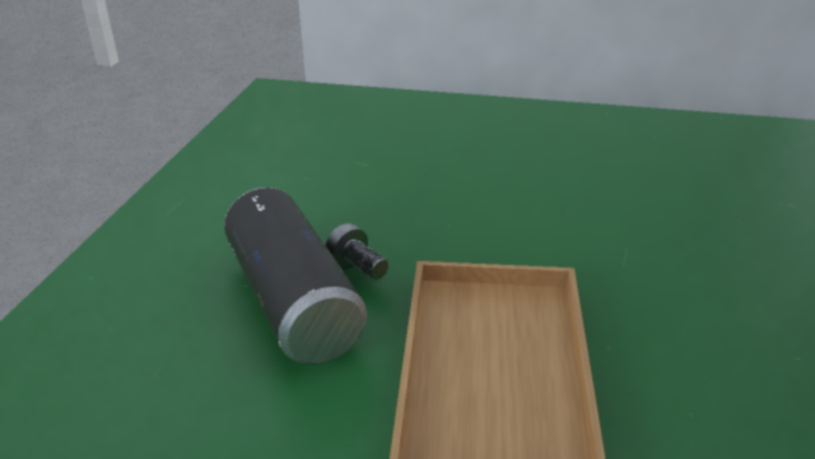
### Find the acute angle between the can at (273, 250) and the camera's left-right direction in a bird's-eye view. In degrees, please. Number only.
65

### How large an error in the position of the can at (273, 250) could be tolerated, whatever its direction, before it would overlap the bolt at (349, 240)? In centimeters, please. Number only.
0.6

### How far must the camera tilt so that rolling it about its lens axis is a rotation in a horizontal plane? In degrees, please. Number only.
57

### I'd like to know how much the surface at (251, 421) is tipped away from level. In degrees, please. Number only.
0

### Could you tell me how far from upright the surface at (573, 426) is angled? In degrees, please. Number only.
90

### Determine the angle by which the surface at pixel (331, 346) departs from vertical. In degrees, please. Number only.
0

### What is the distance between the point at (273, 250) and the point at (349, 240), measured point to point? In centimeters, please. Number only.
7.2

